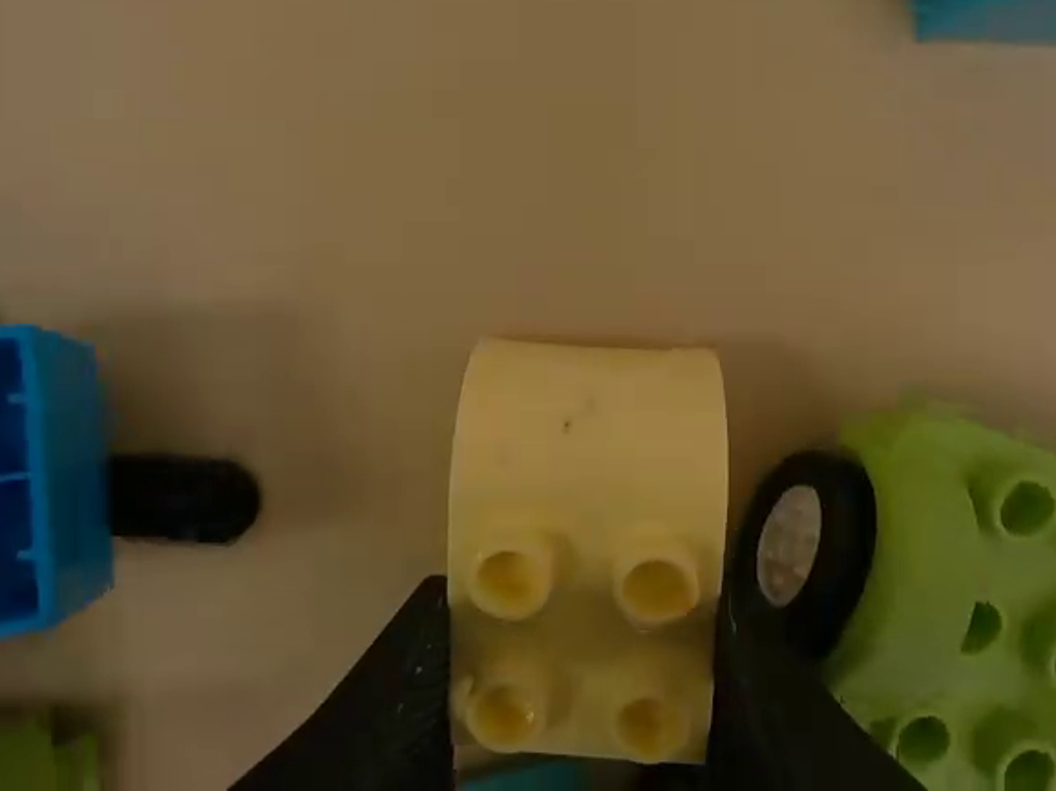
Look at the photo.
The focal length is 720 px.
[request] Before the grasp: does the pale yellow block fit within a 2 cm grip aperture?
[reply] no
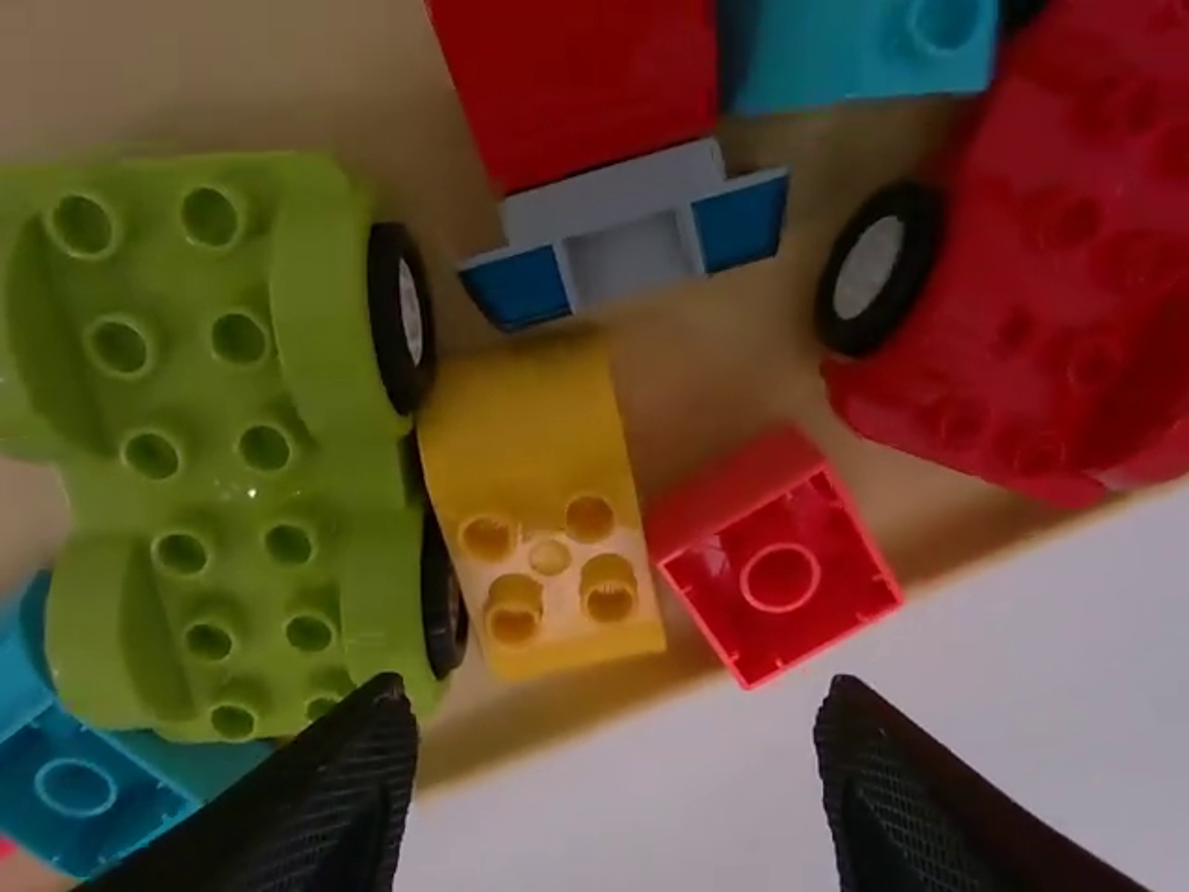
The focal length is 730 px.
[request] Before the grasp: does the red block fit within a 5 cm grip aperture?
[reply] yes
